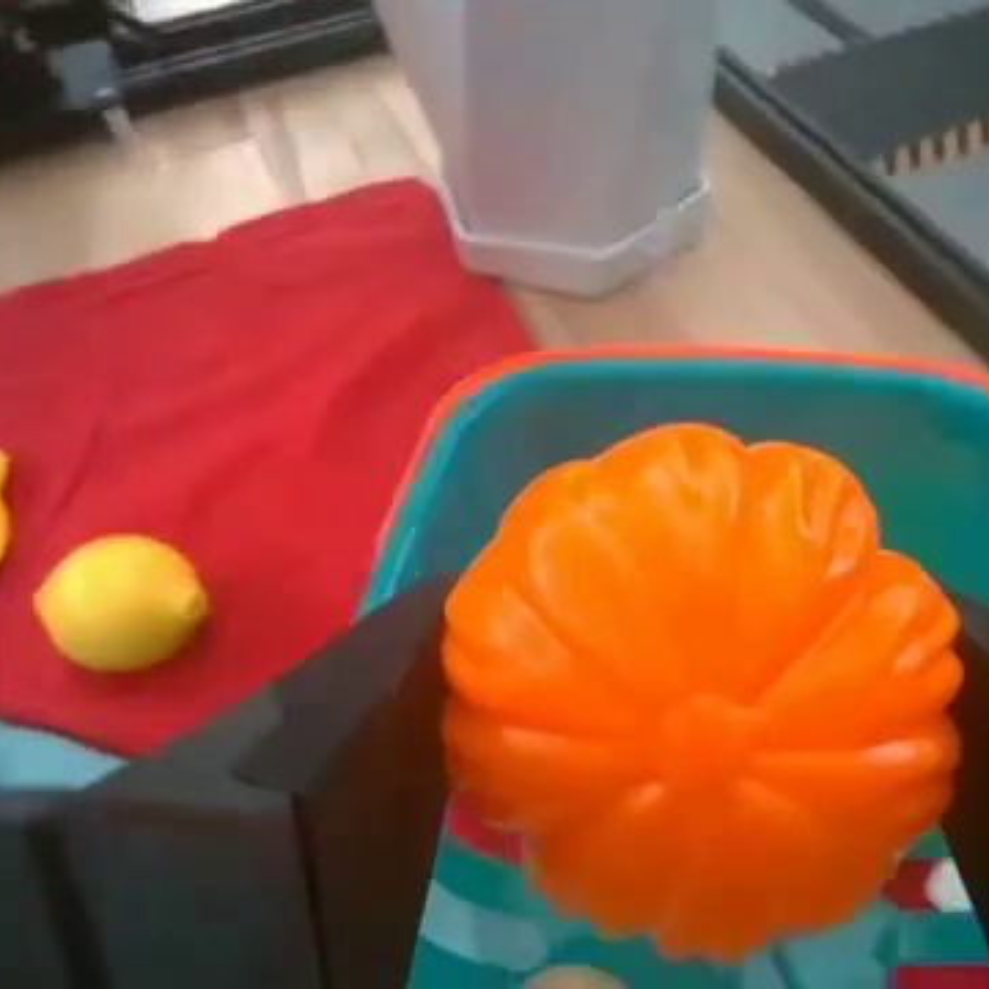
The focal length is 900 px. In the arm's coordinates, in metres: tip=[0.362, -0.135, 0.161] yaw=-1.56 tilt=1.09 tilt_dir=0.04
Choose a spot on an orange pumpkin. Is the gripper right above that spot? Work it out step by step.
Orange pumpkin: at (693, 685)
Where the gripper would land: (679, 646)
Offset right in the image ≈ 0.000 m
Offset up in the image ≈ -0.017 m
Image right, in the arm's axes = (cos(yaw), sin(yaw)) = (cos(-1.56), sin(-1.56)) = (0.011, -1.000)
Image up, in the arm's axes = (-sin(yaw), cos(yaw)) = (1.000, 0.011)
Move = offset right · image right + offset up · image up = 0.000 · (0.011, -1.000) + (-0.017) · (1.000, 0.011) = (-0.017, 0.000) m
Target = tip + move = (0.362, -0.135) + (-0.017, 0.000) = (0.345, -0.135) m
Distance to move = √((-0.017)² + 0.000²) = 0.017 m
Lined up (within 0.02 m)? 0.017 < 0.02, so yes
